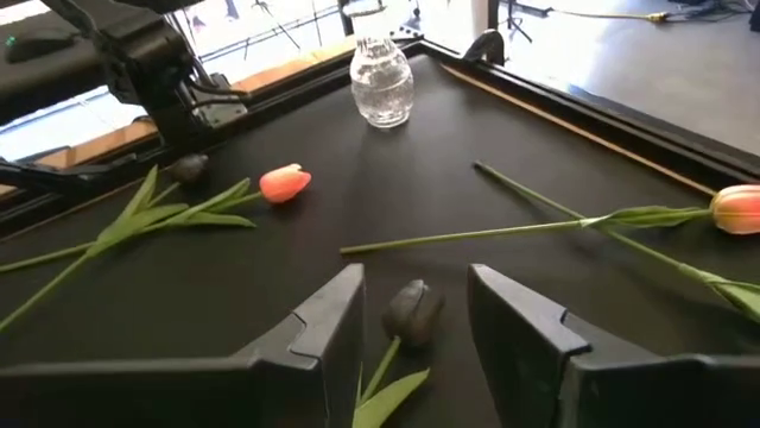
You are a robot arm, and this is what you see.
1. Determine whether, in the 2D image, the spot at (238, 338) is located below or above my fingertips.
below
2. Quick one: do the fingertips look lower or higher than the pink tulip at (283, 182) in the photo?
lower
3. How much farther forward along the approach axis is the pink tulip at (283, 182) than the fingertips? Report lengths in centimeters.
28.4 cm
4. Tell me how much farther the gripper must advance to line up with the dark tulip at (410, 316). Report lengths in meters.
0.114 m
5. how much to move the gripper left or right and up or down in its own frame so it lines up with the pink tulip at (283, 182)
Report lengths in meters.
0.116 m left; 0.052 m down
